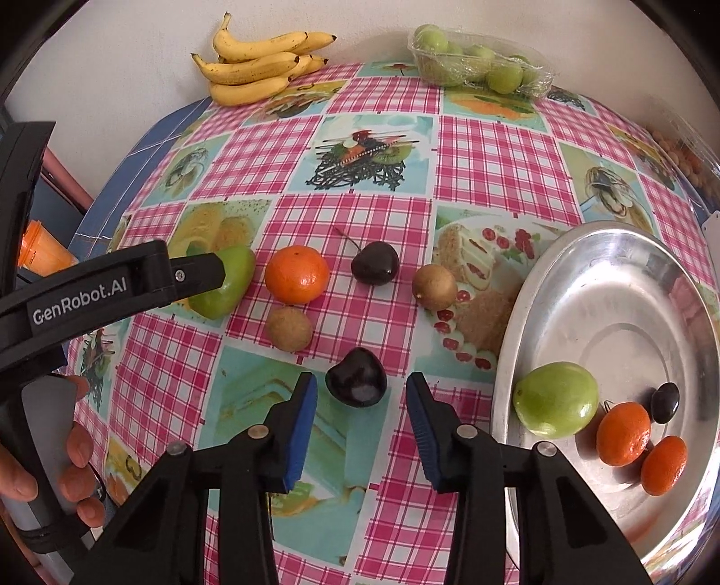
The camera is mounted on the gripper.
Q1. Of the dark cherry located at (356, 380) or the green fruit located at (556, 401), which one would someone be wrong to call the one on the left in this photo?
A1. the green fruit

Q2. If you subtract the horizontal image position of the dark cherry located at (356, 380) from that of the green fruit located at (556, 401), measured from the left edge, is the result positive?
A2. yes

